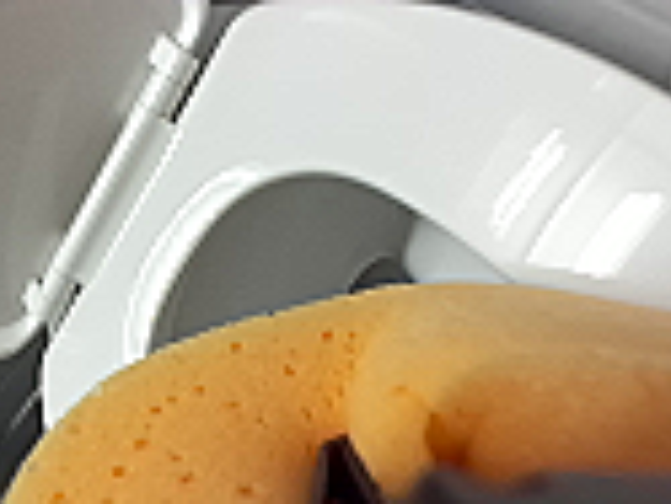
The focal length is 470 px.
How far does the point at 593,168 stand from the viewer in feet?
0.649

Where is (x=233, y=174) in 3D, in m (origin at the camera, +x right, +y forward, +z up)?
(-0.062, 0.280, 0.047)

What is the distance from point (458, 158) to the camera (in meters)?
0.221

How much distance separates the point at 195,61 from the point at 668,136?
250 millimetres

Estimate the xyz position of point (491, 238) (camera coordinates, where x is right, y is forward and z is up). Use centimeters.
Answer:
(6.7, 21.2, 0.6)

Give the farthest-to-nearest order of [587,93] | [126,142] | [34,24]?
[126,142], [34,24], [587,93]

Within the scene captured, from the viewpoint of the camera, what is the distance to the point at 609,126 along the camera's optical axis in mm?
196

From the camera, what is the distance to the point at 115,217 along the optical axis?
30.4cm

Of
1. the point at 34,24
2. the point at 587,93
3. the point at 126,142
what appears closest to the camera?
the point at 587,93

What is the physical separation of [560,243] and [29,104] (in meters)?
0.291

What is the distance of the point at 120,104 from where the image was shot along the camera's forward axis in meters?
0.293

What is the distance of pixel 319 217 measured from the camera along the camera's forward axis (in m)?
0.323

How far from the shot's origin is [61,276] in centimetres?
30.9

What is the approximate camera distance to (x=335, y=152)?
25.1 centimetres

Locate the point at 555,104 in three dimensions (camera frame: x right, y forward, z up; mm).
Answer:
(91, 206, 62)

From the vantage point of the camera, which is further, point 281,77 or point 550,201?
point 281,77

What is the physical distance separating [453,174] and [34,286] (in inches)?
11.36

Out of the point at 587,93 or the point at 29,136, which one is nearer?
the point at 587,93

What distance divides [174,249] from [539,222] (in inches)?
8.21

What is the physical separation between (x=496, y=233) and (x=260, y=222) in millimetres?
149

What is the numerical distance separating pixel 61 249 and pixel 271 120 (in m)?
0.174

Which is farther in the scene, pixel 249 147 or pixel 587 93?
pixel 249 147

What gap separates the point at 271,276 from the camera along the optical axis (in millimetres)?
338
